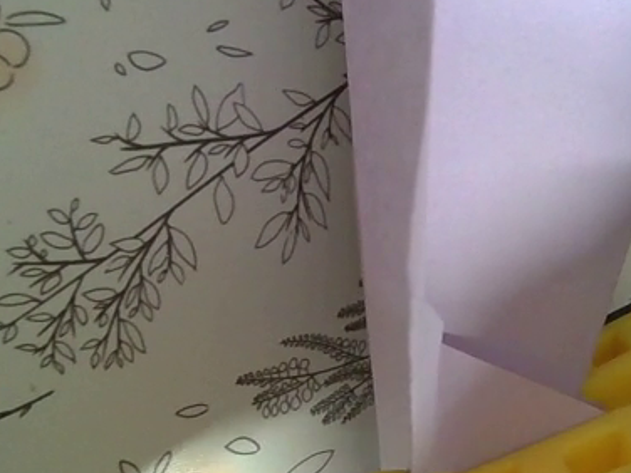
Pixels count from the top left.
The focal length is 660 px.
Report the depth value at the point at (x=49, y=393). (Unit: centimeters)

9.9 cm

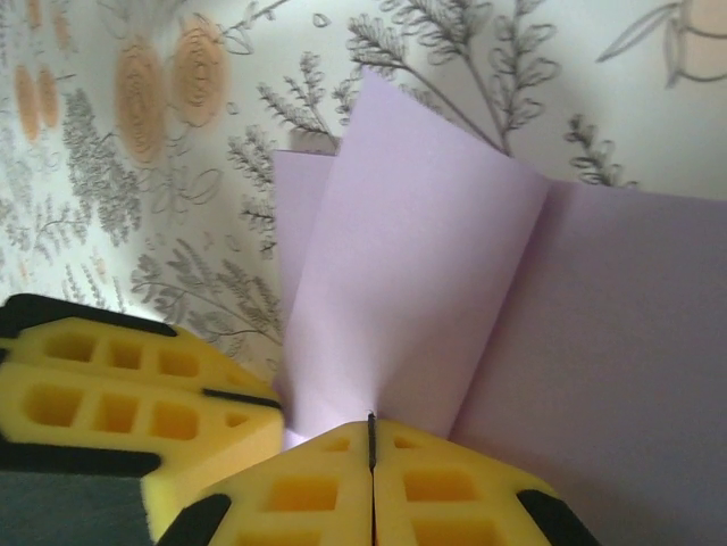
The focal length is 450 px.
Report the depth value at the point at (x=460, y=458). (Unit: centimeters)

7.2 cm

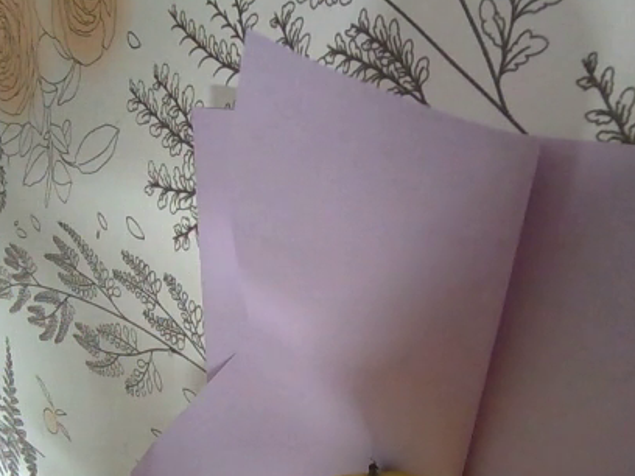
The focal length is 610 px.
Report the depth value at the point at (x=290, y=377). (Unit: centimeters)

10.3 cm

